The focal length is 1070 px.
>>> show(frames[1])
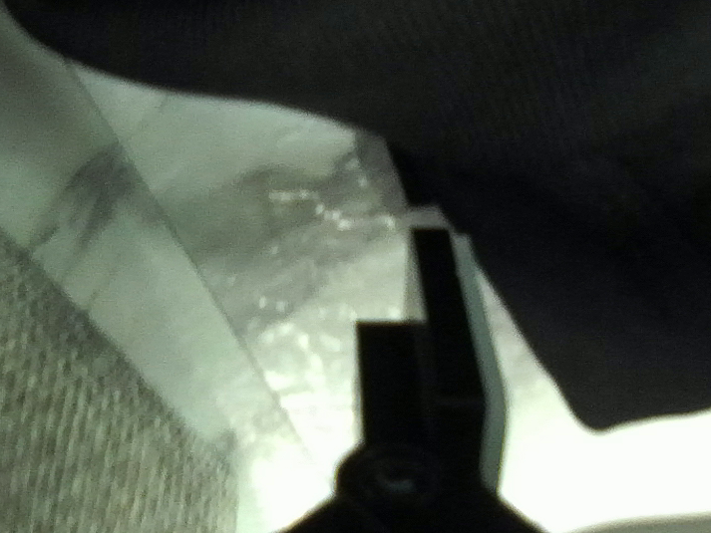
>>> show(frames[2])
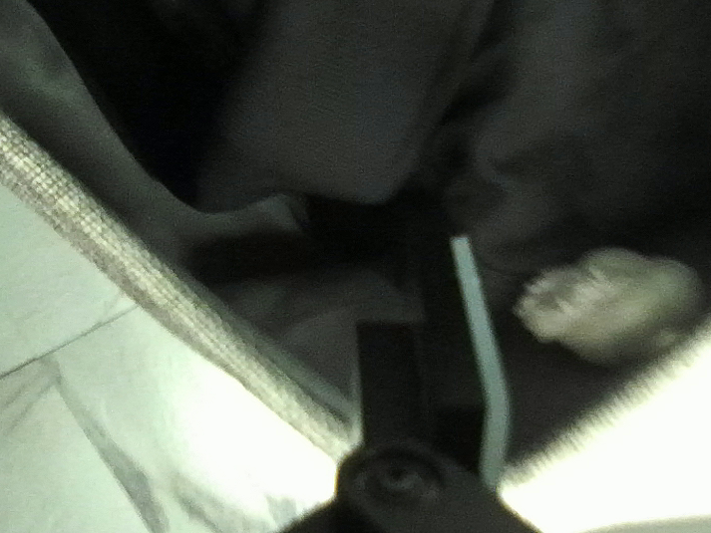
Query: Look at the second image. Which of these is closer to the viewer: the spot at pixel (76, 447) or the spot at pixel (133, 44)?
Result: The spot at pixel (133, 44).
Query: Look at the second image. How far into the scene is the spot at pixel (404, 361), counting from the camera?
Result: Approx. 0.125 m.
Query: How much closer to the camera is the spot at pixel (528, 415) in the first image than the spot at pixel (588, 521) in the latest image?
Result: 0.164 m.
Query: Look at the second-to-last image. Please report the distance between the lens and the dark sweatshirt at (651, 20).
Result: Approx. 0.122 m.
